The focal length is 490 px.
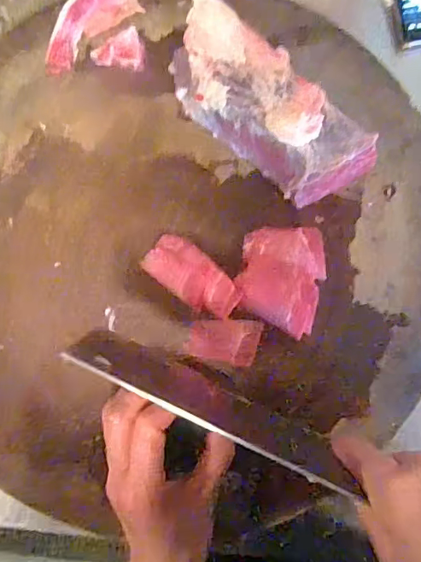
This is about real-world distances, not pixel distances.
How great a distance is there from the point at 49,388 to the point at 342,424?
0.23 metres

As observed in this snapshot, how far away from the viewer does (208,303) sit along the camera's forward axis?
0.37 meters

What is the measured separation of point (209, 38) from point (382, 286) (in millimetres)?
240

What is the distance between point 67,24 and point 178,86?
99 millimetres

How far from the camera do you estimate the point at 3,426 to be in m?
0.40

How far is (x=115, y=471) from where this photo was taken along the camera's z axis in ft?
1.09

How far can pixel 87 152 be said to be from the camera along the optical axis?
0.40m

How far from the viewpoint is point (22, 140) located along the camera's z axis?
40.5 cm

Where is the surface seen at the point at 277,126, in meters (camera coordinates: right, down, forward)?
(0.050, -0.114, 0.354)

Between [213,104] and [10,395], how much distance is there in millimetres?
274

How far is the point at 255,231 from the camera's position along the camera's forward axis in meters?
0.39

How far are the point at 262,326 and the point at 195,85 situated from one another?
19.7 centimetres

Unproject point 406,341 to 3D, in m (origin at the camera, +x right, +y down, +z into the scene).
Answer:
(0.153, 0.047, 0.385)

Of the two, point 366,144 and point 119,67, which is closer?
point 366,144

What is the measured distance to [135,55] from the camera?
39.2 centimetres

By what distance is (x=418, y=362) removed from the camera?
383 millimetres

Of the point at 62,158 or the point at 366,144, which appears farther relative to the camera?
the point at 62,158

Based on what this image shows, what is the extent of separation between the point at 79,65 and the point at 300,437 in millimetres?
343

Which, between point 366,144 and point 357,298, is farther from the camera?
point 357,298

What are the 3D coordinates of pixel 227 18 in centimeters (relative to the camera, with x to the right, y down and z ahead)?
(1.3, -20.4, 36.5)

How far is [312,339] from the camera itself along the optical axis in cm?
38.9
